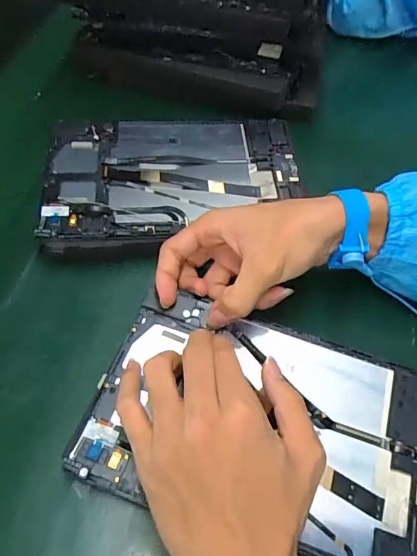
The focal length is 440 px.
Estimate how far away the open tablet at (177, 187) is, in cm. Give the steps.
Opposite edges: (42, 192), (300, 177)
Real size ≈ 24.9 cm
Size in pixels = √((300 - 42)² + (192 - 177)²) = 258 px
Depth = focal length · real size / size in pixels = 440 · 24.9 / 258 = 42.5 cm
